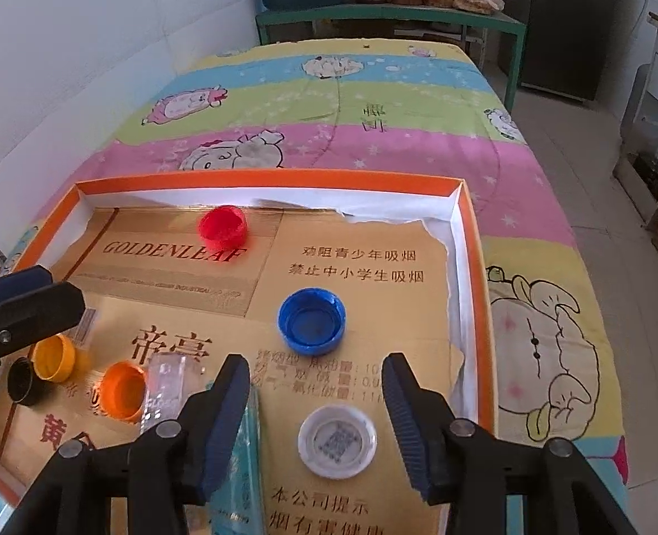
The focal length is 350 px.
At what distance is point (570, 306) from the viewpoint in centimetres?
16.4

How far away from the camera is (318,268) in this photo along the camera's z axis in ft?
0.62

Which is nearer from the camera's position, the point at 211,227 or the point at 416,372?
the point at 416,372

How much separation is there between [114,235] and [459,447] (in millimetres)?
258

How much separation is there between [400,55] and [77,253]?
1.642ft

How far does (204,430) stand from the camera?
0.250ft

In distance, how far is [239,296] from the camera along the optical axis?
0.18 meters

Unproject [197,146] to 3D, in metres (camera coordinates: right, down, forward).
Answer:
(-0.126, -0.118, 0.301)

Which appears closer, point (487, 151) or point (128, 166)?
point (487, 151)

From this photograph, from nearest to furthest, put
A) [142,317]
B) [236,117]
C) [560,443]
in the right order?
[560,443]
[142,317]
[236,117]

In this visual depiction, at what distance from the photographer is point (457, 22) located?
0.76m

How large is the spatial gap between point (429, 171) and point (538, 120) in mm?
1614

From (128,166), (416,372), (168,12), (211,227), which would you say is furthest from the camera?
(168,12)

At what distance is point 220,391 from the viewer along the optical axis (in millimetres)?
94

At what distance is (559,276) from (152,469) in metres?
0.22

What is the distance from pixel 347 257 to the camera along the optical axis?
194 mm

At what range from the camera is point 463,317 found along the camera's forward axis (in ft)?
0.52

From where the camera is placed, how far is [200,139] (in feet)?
1.01

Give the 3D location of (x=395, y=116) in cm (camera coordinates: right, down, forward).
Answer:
(6.5, -14.7, 30.8)

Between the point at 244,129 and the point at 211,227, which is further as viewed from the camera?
the point at 244,129

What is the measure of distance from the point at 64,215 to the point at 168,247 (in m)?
0.12

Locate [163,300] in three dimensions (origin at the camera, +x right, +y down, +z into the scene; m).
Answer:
(-0.094, 0.019, 0.180)

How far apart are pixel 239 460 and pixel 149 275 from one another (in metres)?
0.13
